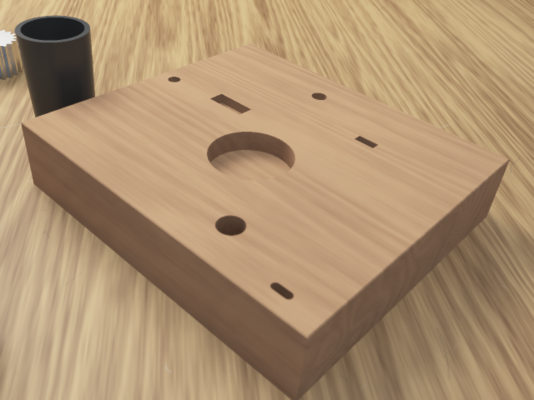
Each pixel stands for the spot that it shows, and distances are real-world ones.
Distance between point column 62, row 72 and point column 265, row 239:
6.3 inches
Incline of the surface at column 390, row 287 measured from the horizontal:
90 deg
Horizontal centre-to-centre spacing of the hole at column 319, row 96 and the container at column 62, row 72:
5.9 inches
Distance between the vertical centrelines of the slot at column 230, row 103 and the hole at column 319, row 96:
2.1 inches
